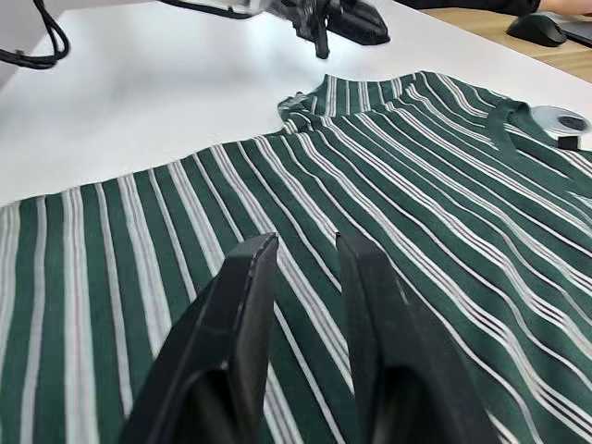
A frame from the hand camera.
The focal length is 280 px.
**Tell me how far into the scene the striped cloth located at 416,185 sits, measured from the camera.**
~22.0 cm

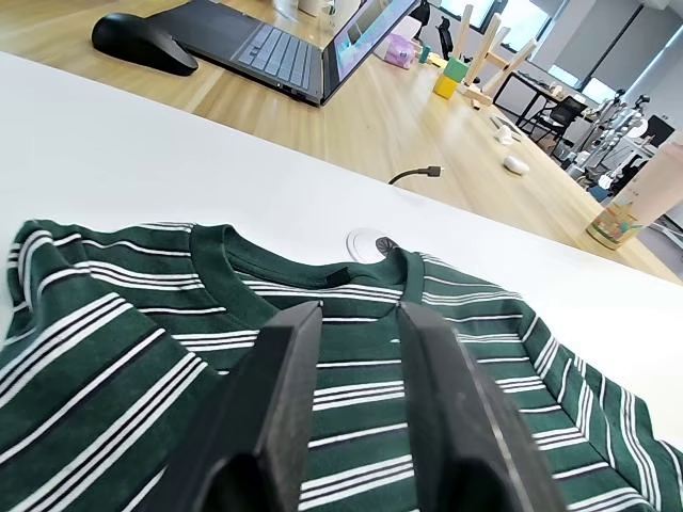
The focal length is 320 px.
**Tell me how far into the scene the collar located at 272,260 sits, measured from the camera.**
~20.0 cm

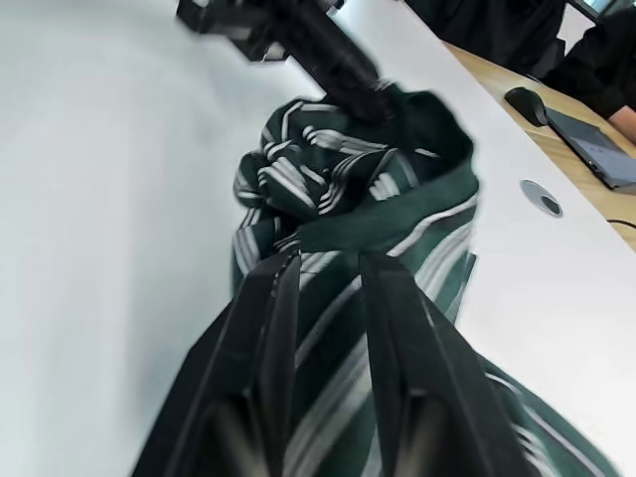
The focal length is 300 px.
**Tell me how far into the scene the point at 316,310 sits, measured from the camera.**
~11.2 cm

